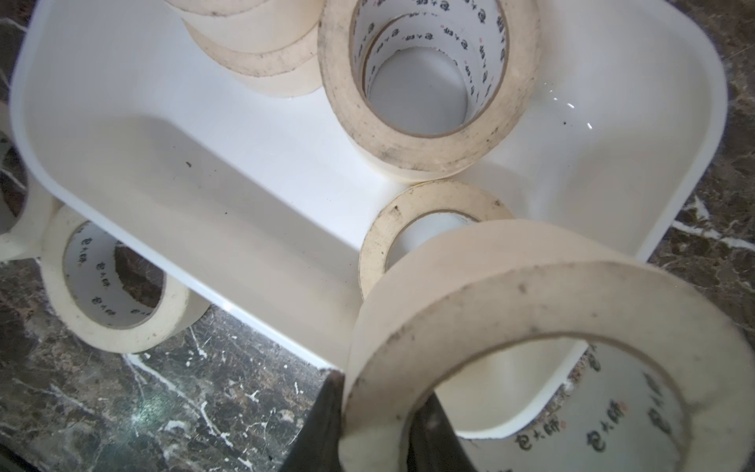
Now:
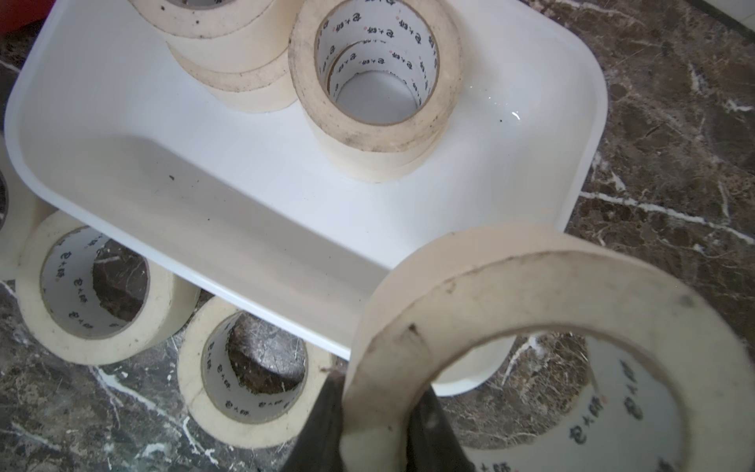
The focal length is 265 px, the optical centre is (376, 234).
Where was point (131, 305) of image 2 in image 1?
[151, 291]
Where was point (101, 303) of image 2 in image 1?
[124, 287]
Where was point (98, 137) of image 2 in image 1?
[111, 119]
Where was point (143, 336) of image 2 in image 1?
[161, 332]
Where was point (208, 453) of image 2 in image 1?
[223, 436]
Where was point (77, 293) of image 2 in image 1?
[100, 277]
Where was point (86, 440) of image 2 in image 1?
[116, 409]
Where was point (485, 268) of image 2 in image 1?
moved
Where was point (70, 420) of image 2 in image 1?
[101, 389]
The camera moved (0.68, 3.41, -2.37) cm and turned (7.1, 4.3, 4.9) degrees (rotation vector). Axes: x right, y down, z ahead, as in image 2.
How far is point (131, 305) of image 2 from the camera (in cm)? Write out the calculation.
In image 1: (151, 291)
Lens distortion: small
With the camera's turn undone = (151, 291) rotated by (-7.1, -4.3, -4.9) degrees = (112, 355)
Shift in y = 355 - 305 = 50 px
Pixels from centre = 355 - 234 = 121 px
Depth = (focal length · move down - pixels from centre · move ahead) / shift = (265 · 3.41 - 121 · (-2.37)) / 50 = (903.65 - (-286.77)) / 50 = 1190.42 / 50 = 23.8 cm
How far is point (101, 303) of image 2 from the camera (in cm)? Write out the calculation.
In image 1: (124, 287)
Lens distortion: small
With the camera's turn undone = (124, 287) rotated by (-7.1, -4.3, -4.9) degrees = (79, 353)
Shift in y = 353 - 303 = 50 px
Pixels from centre = 353 - 234 = 119 px
Depth = (focal length · move down - pixels from centre · move ahead) / shift = (265 · 3.41 - 119 · (-2.37)) / 50 = (903.65 - (-282.03)) / 50 = 1185.68 / 50 = 23.7 cm
